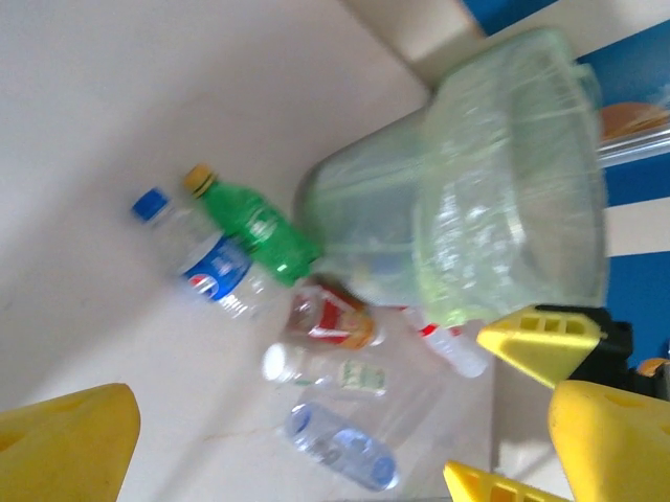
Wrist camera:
From the camera's view, which way would the green bottle located at <238, 208> have to be slid to move it toward the gripper, left or right?
=> right
If I flick the translucent whitish plastic bottle located at <194, 248> sideways toward whichever left-or-right border of the image is farthest, does it go left or right?
=> right
